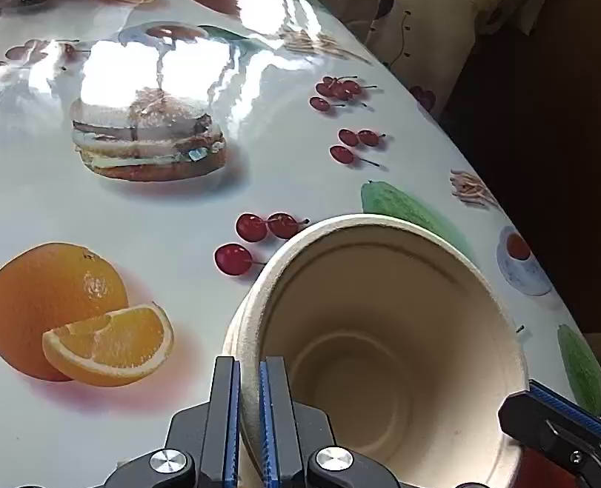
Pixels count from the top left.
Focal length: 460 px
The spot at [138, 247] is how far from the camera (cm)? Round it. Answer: Somewhere near 21cm.
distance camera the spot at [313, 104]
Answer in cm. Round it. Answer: Looks like 36cm.
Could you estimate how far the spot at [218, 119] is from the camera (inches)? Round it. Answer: Around 11in.
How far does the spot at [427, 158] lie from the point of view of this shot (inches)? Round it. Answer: Its depth is about 15in.
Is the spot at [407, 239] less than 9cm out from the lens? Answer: nope
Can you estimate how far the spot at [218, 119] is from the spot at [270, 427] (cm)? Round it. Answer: roughly 24cm
